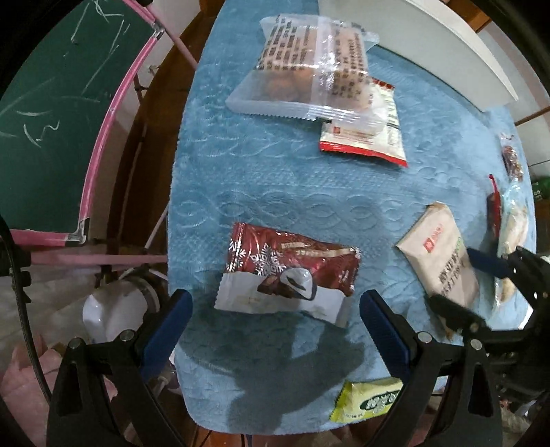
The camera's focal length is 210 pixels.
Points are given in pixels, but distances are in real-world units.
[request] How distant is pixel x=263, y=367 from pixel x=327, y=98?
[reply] 18.0 cm
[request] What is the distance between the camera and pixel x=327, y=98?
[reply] 10.6 cm
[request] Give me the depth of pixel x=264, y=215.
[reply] 13.0 cm
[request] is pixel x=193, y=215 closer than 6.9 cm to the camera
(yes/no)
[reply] no
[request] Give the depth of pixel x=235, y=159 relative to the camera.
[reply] 12.9 cm
